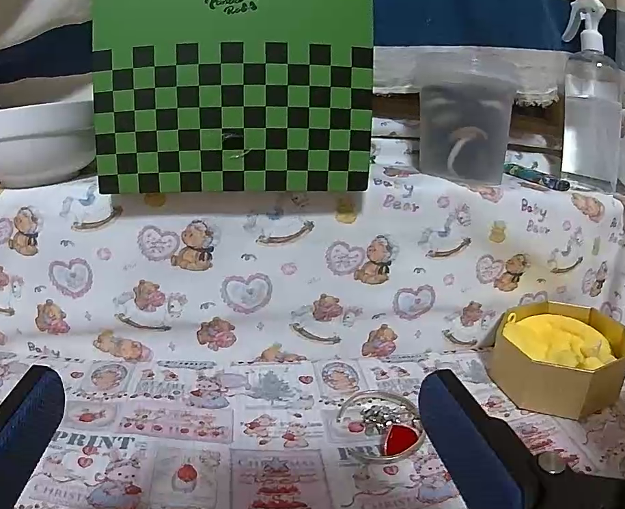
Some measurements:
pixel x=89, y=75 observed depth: 34.5 centimetres.
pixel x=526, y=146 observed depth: 43.0 centimetres.
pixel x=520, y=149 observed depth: 42.6 centimetres.
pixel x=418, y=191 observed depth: 29.9 centimetres.
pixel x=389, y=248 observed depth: 31.0 centimetres.
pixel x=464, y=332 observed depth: 34.8 centimetres.
